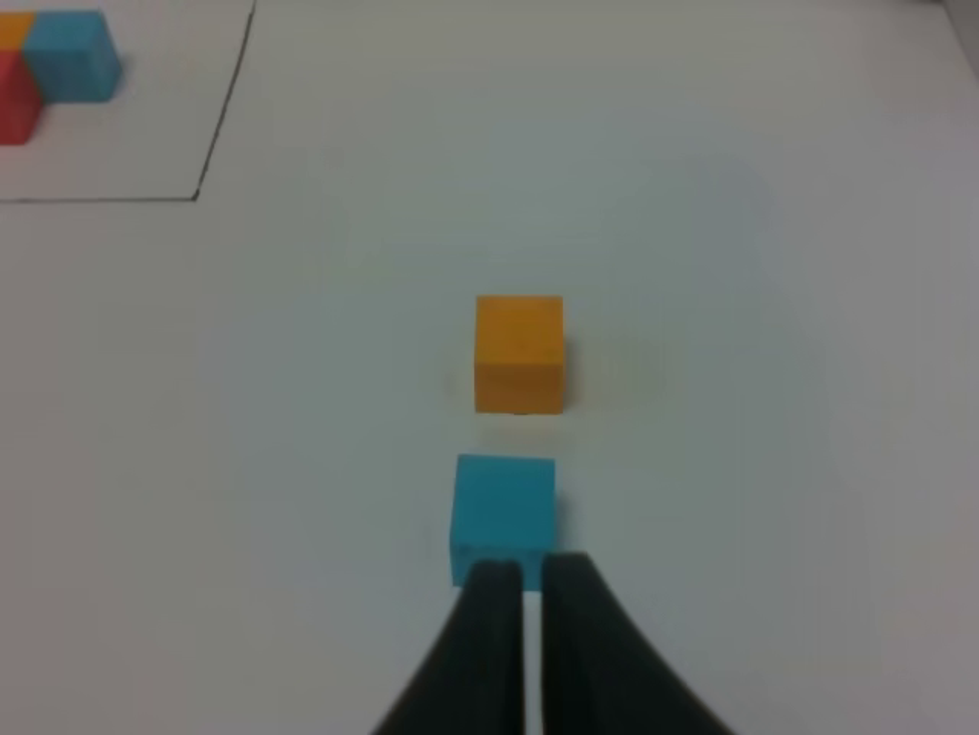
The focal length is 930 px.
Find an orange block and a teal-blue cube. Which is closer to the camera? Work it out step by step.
Orange block: pixel (517, 328), depth ≈ 42.6 cm
Teal-blue cube: pixel (505, 509), depth ≈ 37.1 cm
Depths: 37.1 < 42.6
Closer: teal-blue cube
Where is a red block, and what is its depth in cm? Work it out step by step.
Pixel: (22, 103)
Edge pixels: (21, 52), (21, 143)
Apparent size = 143 − 52 = 91 px
Actual size ≈ 5.2 cm
Depth = focal length × actual size / apparent size = 930 × 5.2 / 91 = 53.1 cm
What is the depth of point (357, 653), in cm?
37.0
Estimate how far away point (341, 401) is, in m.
0.446
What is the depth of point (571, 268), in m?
0.501
